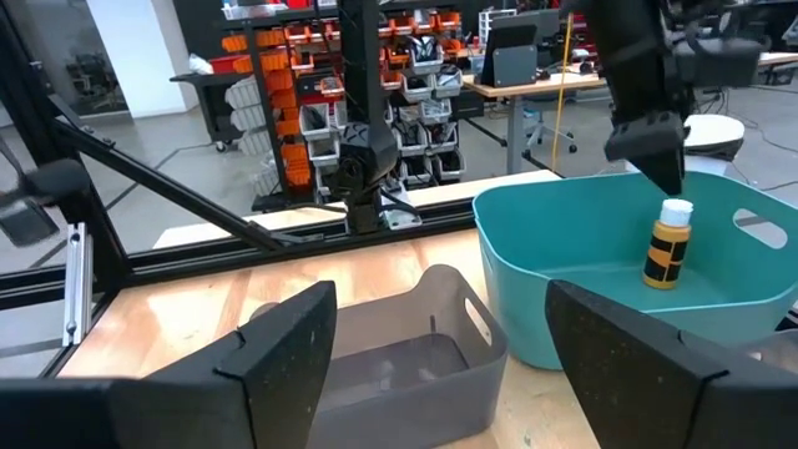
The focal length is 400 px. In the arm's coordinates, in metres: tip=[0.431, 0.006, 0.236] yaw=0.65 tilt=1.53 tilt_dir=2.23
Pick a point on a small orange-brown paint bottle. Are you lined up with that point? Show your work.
Small orange-brown paint bottle: at (670, 245)
Going straight down, the gripper lands: below the picture
Offset right in the picture ≈ 0.257 m
Offset up in the picture ≈ 0.291 m
Picture right, in the arm's axes = (cos(yaw), sin(yaw)) = (cos(0.65), sin(0.65)) = (0.796, 0.605)
Picture up, in the arm's axes = (-sin(yaw), cos(yaw)) = (-0.605, 0.796)
Move = offset right × picture right + offset up × picture up = 0.257 × (0.796, 0.605) + 0.291 × (-0.605, 0.796) = (0.029, 0.387) m
New position = tip + move = (0.431, 0.006) + (0.029, 0.387) = (0.460, 0.393) m
Distance to move = √(0.029² + 0.387²) = 0.388 m
Lined up (within 0.02 m)? 0.388 ≥ 0.02, so no
